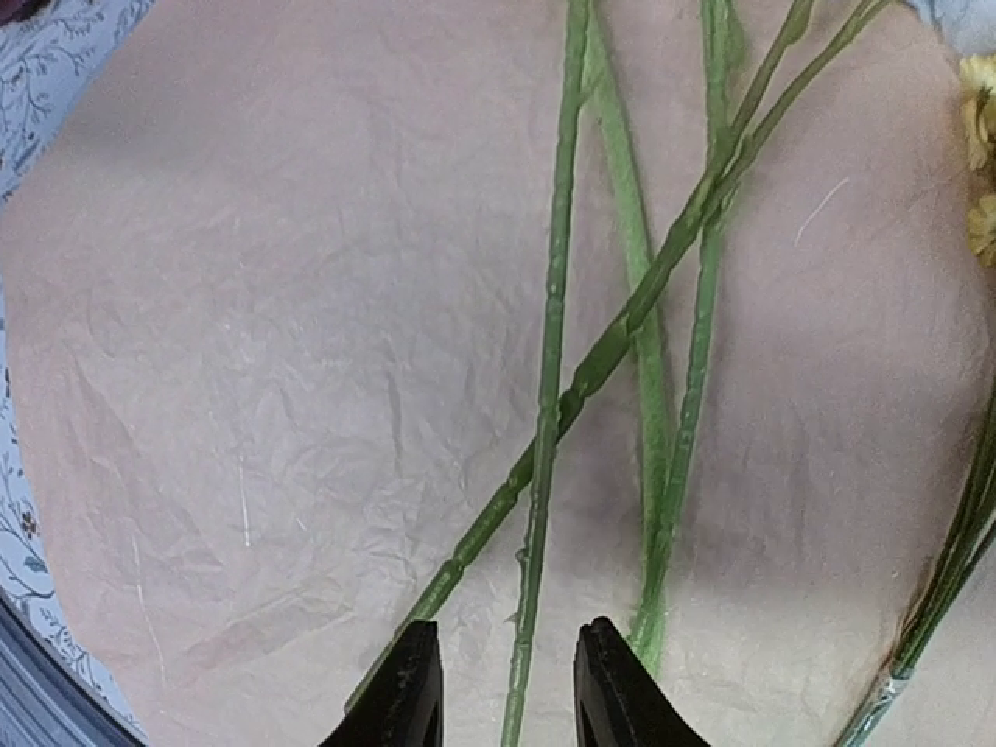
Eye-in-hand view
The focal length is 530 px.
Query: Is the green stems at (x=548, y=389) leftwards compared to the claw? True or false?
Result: false
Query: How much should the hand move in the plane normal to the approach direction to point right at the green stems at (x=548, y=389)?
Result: right by 0.5in, up by 0.8in
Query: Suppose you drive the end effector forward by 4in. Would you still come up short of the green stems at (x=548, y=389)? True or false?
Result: false
